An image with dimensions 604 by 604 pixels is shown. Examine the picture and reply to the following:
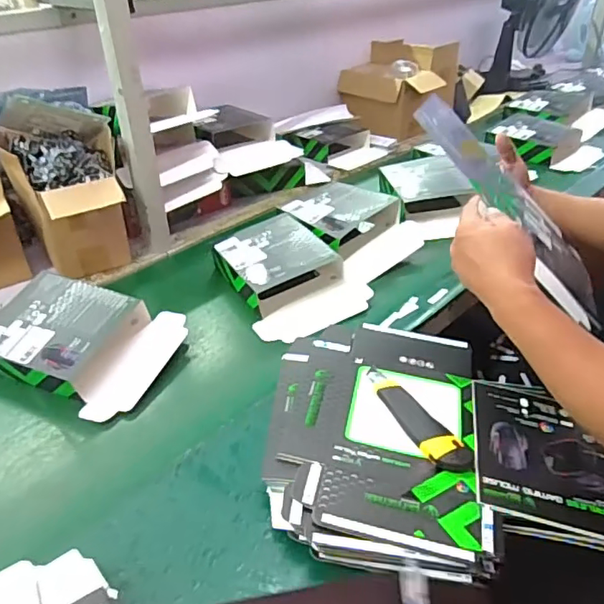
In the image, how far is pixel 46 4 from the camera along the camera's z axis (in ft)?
3.359

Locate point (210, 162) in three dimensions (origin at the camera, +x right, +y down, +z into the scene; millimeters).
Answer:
(-182, -278, 1063)

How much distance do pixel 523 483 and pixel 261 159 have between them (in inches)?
32.93

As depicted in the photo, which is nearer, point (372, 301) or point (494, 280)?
point (494, 280)

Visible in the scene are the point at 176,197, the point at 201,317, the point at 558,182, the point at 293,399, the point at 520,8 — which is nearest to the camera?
the point at 293,399

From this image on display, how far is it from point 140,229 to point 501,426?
0.725 metres

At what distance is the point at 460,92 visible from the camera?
1701 mm

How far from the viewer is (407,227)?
103.0 cm

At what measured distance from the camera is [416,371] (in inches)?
28.17

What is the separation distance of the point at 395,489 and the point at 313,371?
0.612ft

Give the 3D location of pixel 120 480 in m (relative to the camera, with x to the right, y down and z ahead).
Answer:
(-0.207, 0.204, 0.622)

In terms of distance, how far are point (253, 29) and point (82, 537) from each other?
5.525 feet

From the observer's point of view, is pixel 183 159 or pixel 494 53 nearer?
pixel 183 159

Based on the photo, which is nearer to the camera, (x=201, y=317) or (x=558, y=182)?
(x=201, y=317)

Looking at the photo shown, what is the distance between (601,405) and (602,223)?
19.77 inches

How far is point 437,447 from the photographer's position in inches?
23.28

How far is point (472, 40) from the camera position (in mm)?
2089

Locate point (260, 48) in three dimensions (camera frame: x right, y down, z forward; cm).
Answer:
(-14.4, -86.8, 181.7)

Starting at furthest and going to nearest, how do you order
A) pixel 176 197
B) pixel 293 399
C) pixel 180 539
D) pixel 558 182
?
pixel 558 182 > pixel 176 197 > pixel 293 399 > pixel 180 539

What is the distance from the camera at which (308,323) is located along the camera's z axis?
0.847 meters

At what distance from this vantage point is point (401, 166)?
3.954ft

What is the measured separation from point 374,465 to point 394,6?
77.68 inches

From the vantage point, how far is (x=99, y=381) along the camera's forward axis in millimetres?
733
